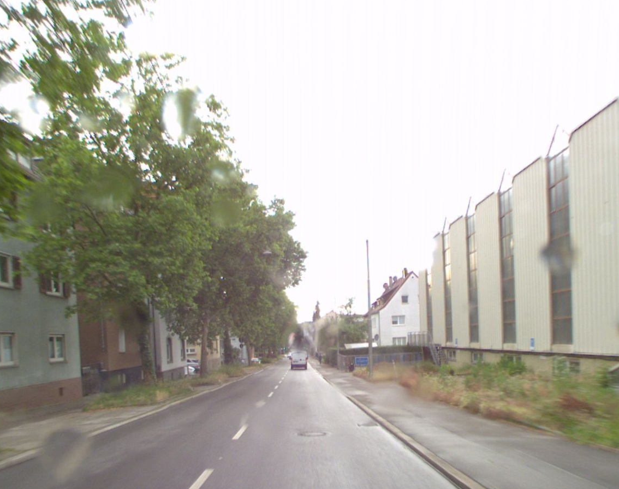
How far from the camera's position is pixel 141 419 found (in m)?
13.8

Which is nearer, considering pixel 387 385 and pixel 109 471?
pixel 109 471

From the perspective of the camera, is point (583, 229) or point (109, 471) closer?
point (109, 471)

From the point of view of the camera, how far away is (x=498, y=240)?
1233 inches

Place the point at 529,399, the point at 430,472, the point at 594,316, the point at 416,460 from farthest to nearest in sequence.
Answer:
the point at 594,316 > the point at 529,399 > the point at 416,460 > the point at 430,472

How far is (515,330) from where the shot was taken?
2893 centimetres

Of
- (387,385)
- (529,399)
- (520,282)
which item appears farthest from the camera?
(520,282)

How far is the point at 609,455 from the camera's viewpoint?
268 inches

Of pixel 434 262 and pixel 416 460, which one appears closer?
pixel 416 460

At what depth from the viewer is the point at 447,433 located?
374 inches

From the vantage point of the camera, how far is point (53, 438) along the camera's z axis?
10.3 m

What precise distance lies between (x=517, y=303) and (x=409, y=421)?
1900cm

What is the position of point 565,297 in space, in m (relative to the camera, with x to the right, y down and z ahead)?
(11.08, 2.35, 23.37)

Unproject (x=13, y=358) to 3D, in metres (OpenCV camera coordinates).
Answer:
(-12.12, 4.54, 20.80)

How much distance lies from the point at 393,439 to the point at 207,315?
91.9ft

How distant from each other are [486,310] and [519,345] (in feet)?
16.6

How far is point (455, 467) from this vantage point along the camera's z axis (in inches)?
259

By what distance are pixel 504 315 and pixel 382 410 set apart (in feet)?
61.0

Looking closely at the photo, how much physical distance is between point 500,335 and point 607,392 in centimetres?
1907

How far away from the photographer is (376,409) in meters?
14.5

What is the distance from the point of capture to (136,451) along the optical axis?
8.74 metres

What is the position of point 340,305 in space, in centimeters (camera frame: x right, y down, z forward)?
(411, 828, 7149)

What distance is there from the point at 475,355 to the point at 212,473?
31612 millimetres
